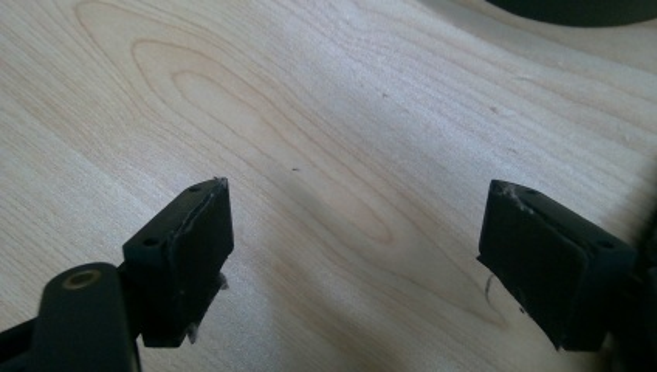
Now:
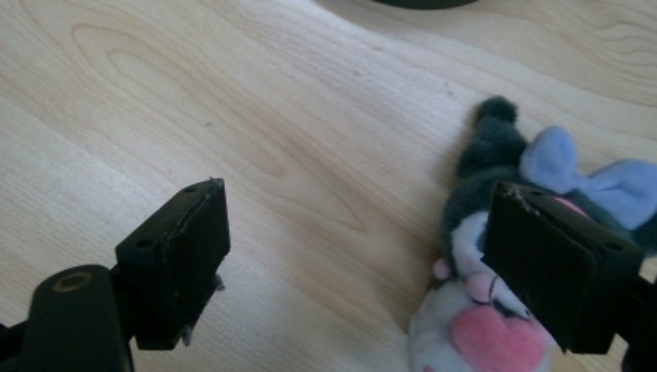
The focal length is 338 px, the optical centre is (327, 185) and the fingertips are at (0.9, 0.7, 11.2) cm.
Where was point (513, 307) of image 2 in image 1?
out of view
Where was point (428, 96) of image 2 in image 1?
[594, 143]
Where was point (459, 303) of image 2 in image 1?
out of view
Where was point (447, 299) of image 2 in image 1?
out of view
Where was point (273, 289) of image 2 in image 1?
out of view
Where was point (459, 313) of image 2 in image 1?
out of view
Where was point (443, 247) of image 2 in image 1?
out of view
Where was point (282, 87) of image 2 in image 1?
[395, 124]
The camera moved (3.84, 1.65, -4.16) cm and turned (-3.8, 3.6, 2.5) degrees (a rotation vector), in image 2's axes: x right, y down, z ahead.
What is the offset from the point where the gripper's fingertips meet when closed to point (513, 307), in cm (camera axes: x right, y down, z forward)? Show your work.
Match in image 1: out of view, so can't triangulate
Estimated depth ~ 12.1 cm
Right of the camera = (x - centre x) * depth / focal length = (513 - 327) * 12.1 / 338 = 6.7 cm
Down from the camera = (y - centre y) * depth / focal length = (307 - 185) * 12.1 / 338 = 4.4 cm
Offset = (right, down, depth) - fingertips = (6.7, 4.4, 12.1) - (0.9, 0.7, 11.2) = (5.8, 3.7, 0.9) cm
Would the fingertips close on that exact spot? no
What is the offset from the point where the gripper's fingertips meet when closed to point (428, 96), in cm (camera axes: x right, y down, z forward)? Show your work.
Match in image 1: (594, 143)
Lens distortion: small
With the camera's turn undone = (594, 143) rotated by (3.8, -3.6, -2.5) degrees = (561, 112)
Disparity in x = 561 - 428 = 133 px
Pixels from centre = 561 - 327 = 234 px
Depth = (focal length * move right - pixels from centre * move ahead) / disparity = (338 * 3.84 - 234 * (-4.16)) / 133 = (1297.92 - (-973.44)) / 133 = 2271.36 / 133 = 17.1 cm
Right of the camera = (x - centre x) * depth / focal length = (428 - 327) * 17.1 / 338 = 5.1 cm
Down from the camera = (y - centre y) * depth / focal length = (96 - 185) * 17.1 / 338 = -4.5 cm
Offset = (right, down, depth) - fingertips = (5.1, -4.5, 17.1) - (0.9, 0.7, 11.2) = (4.2, -5.2, 5.9) cm
Would the fingertips close on that exact spot? no
